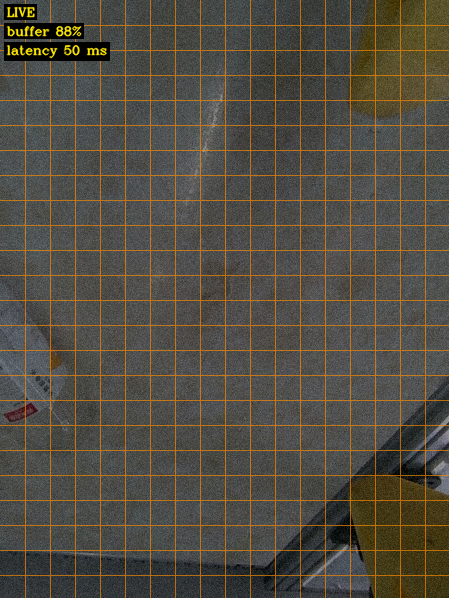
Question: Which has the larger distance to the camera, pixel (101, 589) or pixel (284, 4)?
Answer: Pixel (101, 589).

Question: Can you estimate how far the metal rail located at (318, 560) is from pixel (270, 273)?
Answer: 23.5 inches.

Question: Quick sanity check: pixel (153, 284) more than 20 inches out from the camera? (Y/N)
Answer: N.

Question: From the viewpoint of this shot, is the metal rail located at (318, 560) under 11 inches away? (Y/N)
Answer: N.

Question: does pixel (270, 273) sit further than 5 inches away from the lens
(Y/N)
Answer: Y.

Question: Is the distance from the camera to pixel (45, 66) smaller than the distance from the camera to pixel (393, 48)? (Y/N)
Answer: N.

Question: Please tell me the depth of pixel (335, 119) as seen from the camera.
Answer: 9.4 inches.

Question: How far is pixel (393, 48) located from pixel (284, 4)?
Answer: 7.0 inches.

